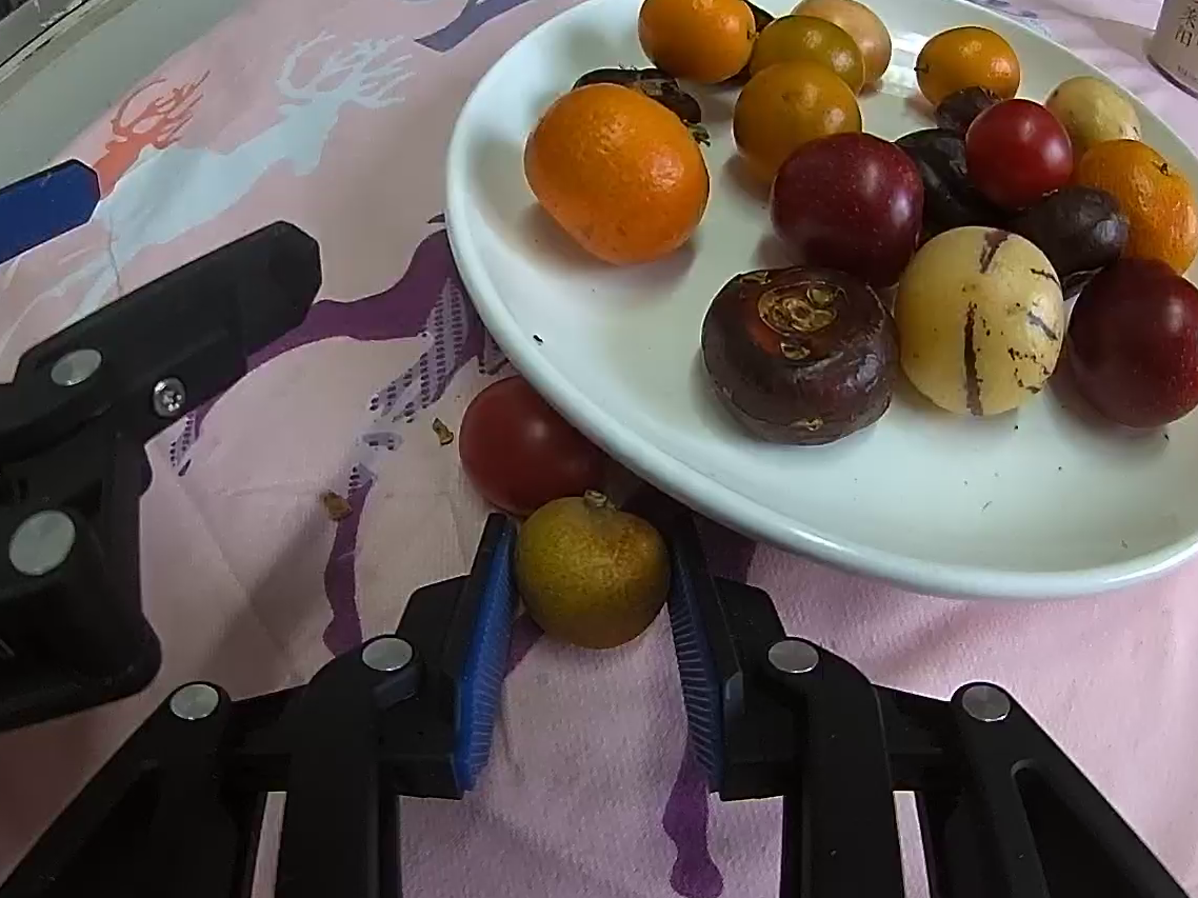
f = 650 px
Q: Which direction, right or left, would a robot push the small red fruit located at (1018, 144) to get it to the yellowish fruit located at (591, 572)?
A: Left.
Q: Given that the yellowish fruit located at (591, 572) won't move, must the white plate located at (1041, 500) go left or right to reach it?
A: Left.
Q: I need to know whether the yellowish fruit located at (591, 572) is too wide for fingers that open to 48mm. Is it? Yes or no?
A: No.
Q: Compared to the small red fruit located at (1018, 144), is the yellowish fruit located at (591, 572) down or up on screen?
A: Down.
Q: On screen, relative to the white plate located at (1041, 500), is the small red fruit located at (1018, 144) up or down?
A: Up.
